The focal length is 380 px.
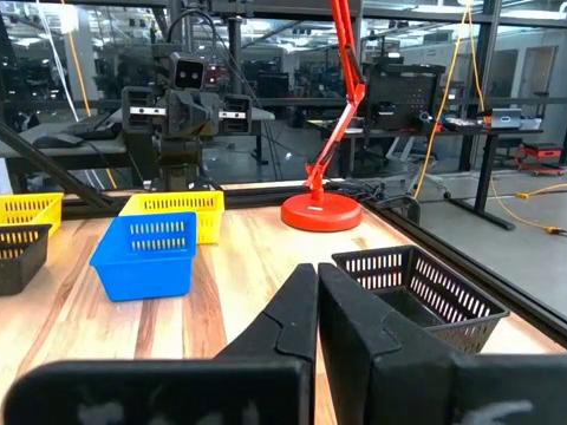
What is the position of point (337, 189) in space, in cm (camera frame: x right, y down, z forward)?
(11.8, -5.1, 84.0)

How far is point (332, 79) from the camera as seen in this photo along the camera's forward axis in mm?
3629

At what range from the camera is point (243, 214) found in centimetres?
74.2

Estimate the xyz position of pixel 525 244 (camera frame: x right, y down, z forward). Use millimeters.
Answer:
(1722, 232, 2698)

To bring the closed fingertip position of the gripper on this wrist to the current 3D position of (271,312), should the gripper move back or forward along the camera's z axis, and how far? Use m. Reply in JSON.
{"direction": "back", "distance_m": 0.036}

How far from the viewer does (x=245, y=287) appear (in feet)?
1.59

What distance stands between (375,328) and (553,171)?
546.6cm

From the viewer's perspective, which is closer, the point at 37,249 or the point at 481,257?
the point at 37,249

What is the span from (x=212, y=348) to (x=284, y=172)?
129.80 inches

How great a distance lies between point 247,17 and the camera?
1339 millimetres

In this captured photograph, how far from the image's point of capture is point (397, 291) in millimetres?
478

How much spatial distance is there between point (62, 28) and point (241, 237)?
3.45 meters

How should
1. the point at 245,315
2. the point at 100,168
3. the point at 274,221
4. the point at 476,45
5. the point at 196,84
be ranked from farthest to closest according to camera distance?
the point at 476,45, the point at 100,168, the point at 274,221, the point at 196,84, the point at 245,315

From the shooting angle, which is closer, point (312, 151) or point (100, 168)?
point (100, 168)

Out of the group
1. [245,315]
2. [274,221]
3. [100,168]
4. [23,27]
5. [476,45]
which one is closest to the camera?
[245,315]

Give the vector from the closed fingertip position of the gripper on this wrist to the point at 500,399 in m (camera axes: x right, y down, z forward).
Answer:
(0.009, -0.001, -0.075)

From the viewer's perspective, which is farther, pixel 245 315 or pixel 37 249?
pixel 37 249

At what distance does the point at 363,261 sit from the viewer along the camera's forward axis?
466 millimetres

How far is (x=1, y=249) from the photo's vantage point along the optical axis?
52.2 centimetres

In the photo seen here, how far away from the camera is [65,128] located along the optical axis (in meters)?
1.19

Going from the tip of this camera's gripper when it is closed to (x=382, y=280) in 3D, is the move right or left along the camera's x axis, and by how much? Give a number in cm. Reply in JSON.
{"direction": "right", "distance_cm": 11.2}

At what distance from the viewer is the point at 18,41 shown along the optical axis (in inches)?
121.35

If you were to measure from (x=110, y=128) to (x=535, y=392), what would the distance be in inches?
50.84

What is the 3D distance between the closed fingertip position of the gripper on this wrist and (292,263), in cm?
44.0

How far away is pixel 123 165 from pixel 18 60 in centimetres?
289.8

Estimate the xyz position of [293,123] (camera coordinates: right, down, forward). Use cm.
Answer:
(9.6, -84.3, 360.6)

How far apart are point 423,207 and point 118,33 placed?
308.3cm
